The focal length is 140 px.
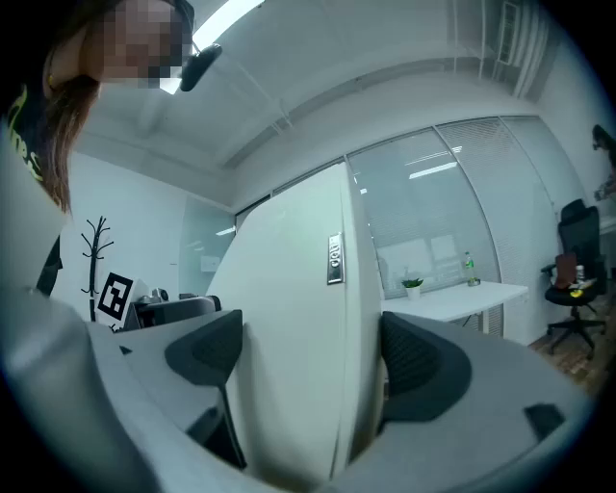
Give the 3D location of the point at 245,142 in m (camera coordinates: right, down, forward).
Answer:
(-1.036, -1.647, 1.980)

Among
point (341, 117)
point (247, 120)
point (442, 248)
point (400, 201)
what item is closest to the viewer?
point (442, 248)

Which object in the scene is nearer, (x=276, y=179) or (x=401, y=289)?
(x=401, y=289)

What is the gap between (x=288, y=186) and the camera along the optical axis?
1.829 meters

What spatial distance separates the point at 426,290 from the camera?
37.07 inches

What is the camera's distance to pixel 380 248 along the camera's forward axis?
1180 mm

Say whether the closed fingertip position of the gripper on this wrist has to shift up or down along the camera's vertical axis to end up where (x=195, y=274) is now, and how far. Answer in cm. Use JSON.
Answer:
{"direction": "down", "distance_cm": 32.8}

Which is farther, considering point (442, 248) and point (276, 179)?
point (276, 179)

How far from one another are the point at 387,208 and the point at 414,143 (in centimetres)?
78.0

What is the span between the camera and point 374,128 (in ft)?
4.295

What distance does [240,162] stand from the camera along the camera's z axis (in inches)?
98.39

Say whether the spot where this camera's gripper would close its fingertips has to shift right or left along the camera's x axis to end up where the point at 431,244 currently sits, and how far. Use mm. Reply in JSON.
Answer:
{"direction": "right", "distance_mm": 994}

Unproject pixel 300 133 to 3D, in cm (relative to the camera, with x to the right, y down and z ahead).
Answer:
(-12.8, -163.6, 184.4)

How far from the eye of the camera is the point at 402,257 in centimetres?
108.0

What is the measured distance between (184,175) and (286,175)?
1.616 m

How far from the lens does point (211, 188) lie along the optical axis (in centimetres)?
208.8

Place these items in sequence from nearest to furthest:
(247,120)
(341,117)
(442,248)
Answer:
(442,248)
(341,117)
(247,120)

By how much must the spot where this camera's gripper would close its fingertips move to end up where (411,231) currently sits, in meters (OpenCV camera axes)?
(0.858, -0.156, 0.960)

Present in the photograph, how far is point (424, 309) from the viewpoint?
0.632 m

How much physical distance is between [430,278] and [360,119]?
1889 millimetres

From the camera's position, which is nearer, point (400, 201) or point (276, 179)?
point (400, 201)

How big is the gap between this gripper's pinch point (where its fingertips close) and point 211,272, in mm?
2068

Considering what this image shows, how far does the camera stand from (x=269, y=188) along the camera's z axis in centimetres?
195.8

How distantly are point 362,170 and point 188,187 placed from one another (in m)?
2.397

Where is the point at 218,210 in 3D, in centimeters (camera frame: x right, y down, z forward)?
(-143.0, -52.5, 202.6)

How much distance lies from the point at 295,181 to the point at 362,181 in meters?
0.839

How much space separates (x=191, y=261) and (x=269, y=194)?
135.9 centimetres
